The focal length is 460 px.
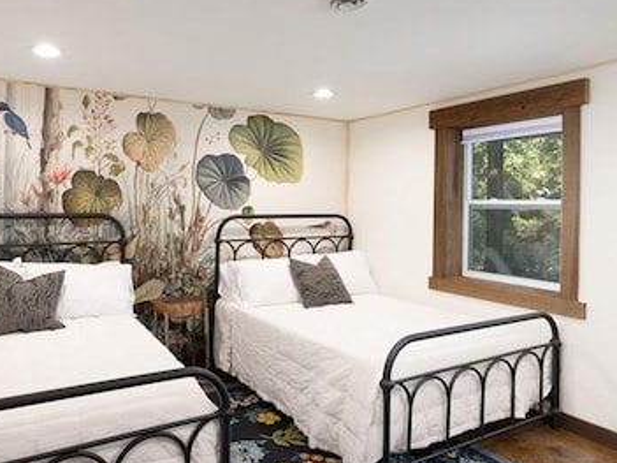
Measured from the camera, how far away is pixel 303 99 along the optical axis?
3.56 metres

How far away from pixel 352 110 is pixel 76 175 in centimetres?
228

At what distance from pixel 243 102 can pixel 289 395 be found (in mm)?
2194

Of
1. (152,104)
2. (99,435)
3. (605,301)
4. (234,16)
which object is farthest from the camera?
(152,104)

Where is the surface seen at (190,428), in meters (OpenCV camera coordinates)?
(-0.45, 0.72, 1.71)

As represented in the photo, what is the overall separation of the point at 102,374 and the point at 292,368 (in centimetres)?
115

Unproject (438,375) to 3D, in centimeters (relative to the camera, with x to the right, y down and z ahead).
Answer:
(61, 70, 240)

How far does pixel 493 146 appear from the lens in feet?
11.8

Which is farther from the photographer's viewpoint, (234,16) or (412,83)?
(412,83)

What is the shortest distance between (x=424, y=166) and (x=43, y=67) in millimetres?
2812

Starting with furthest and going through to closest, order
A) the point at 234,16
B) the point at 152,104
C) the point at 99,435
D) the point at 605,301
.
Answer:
the point at 152,104, the point at 605,301, the point at 234,16, the point at 99,435

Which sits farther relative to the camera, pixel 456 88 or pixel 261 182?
pixel 261 182

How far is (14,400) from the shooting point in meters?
1.30

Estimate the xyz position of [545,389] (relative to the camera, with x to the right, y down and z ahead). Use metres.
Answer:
(1.37, 0.92, 2.97)

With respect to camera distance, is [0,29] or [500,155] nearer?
[0,29]

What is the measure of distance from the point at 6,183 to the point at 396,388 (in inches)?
106

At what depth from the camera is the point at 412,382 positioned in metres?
2.33

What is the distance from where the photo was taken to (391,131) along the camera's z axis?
13.4ft

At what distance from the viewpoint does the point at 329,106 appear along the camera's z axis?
12.6 feet

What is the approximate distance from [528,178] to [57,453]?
3189 mm

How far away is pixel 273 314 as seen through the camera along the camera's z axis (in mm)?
3138

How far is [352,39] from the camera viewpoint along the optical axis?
2.30m

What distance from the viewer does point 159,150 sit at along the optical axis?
11.2ft
